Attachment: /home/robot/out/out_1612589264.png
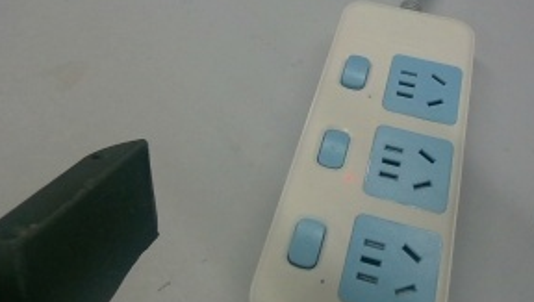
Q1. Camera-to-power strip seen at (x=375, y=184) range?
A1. Approx. 163 mm.

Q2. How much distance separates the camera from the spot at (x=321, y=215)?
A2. Approx. 160 mm.

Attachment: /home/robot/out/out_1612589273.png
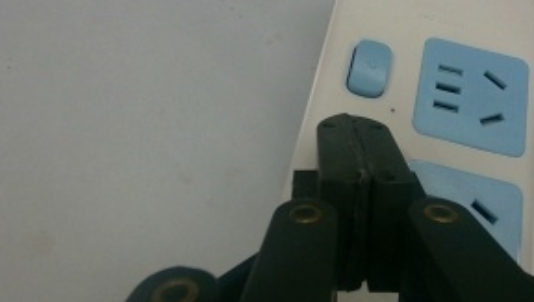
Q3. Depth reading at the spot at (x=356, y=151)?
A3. Approx. 83 mm.

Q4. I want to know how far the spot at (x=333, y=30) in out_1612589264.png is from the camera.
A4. Approx. 240 mm.

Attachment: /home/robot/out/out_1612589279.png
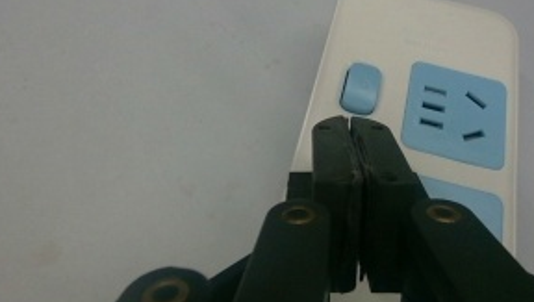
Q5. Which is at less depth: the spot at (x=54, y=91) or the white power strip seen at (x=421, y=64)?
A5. The white power strip seen at (x=421, y=64).

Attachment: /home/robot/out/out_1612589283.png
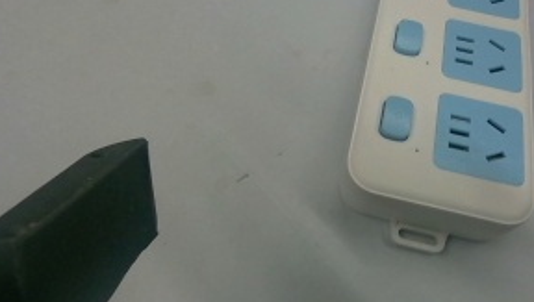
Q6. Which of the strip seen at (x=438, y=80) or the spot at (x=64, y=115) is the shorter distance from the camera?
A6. The strip seen at (x=438, y=80).

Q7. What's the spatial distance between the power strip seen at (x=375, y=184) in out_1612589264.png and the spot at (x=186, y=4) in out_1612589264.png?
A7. Approx. 174 mm.

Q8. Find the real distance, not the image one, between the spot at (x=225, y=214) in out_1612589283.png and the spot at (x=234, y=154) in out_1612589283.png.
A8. Approx. 27 mm.

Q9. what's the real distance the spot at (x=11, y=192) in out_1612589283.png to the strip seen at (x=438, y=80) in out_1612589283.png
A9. Approx. 184 mm.

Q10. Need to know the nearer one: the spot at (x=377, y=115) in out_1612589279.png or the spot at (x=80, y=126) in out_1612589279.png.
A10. The spot at (x=377, y=115) in out_1612589279.png.

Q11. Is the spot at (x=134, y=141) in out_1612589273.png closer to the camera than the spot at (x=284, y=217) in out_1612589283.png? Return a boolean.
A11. True

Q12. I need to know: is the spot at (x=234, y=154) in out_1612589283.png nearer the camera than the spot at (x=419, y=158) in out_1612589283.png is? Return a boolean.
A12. False

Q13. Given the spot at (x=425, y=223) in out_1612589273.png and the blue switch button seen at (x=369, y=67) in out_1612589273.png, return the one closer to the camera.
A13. The spot at (x=425, y=223) in out_1612589273.png.

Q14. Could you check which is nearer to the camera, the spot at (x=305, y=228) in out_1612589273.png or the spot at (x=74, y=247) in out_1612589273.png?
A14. The spot at (x=305, y=228) in out_1612589273.png.

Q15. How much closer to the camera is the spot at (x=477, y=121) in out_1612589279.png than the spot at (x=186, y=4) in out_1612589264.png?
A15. 135 mm.

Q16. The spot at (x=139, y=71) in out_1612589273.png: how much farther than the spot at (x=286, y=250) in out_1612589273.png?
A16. Approx. 93 mm.

